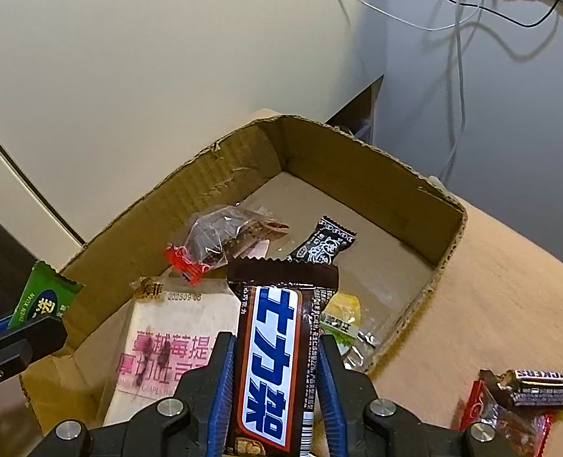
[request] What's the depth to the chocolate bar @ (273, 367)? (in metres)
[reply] The chocolate bar @ (273, 367) lies at roughly 0.101 m from the camera.
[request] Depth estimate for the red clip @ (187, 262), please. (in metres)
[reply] The red clip @ (187, 262) sits 0.200 m from the camera.
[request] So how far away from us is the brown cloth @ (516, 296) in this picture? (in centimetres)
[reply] The distance between the lens and the brown cloth @ (516, 296) is 19.9 cm.
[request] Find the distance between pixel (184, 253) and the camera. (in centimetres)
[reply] In this image, the depth of pixel (184, 253) is roughly 20.8 cm.
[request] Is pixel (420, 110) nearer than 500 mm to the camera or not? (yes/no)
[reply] No.
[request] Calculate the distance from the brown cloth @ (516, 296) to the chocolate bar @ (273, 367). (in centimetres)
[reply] From the brown cloth @ (516, 296) to the chocolate bar @ (273, 367) it is 20.0 cm.
